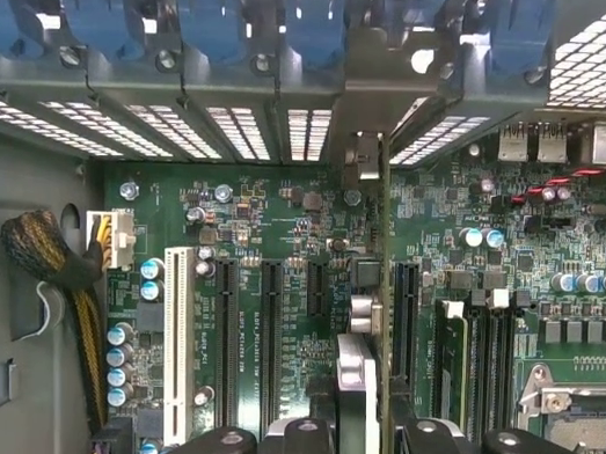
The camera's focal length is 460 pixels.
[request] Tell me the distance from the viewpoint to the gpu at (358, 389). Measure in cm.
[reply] Somewhere near 12.4 cm.
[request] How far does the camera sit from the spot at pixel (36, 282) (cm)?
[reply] Maybe 16.3 cm.
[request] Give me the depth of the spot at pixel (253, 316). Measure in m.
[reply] Looks like 0.209 m.
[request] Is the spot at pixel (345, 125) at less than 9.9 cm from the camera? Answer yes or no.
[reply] No.
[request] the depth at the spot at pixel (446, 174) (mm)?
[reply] Close to 212 mm.
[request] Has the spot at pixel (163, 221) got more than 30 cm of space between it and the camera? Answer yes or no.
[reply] No.
